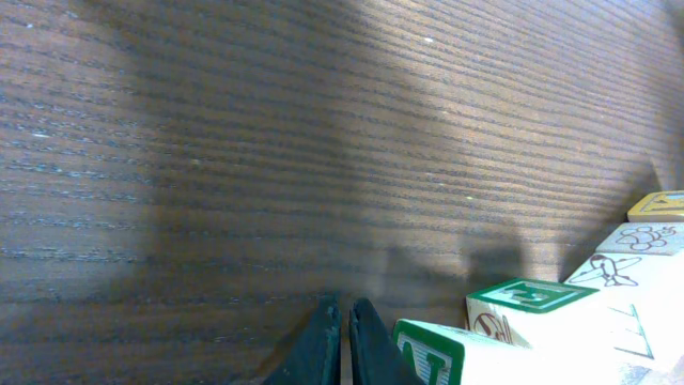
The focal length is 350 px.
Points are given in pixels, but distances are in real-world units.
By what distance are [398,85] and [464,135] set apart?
32 millimetres

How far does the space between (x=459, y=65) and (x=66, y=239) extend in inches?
5.07

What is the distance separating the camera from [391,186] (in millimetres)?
111

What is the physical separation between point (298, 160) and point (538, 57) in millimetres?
120

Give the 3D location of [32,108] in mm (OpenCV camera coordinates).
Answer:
(-66, -18, 73)

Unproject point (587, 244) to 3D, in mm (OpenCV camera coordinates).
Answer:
(108, 23, 153)

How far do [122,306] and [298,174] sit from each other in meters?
0.052

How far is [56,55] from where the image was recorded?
0.075 meters

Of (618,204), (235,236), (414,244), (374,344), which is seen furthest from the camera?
(618,204)

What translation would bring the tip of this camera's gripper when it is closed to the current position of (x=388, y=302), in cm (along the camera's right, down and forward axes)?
(1.4, 0.0, 1.1)

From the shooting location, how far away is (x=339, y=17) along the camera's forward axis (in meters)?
0.107

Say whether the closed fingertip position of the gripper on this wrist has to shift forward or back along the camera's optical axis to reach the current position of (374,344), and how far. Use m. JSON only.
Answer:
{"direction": "back", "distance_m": 0.029}

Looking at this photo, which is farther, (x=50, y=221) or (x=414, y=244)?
(x=414, y=244)

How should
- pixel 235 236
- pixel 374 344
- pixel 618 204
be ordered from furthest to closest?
pixel 618 204
pixel 235 236
pixel 374 344

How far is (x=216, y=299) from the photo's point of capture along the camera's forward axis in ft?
0.280

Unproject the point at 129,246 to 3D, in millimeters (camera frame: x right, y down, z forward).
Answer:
(-49, 12, 78)

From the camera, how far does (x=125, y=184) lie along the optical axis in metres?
0.079

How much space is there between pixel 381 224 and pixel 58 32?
9.3cm

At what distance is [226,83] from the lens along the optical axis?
0.091 m

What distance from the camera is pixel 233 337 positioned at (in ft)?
0.283

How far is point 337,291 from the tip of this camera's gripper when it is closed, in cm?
0.7

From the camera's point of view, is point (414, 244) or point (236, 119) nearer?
point (236, 119)

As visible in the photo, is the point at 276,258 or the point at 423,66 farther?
the point at 423,66

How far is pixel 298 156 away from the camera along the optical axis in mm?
98

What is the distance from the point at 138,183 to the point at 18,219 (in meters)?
0.023

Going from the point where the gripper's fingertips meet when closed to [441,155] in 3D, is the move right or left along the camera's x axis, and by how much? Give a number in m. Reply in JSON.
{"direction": "right", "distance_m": 0.035}

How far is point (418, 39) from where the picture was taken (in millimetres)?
121
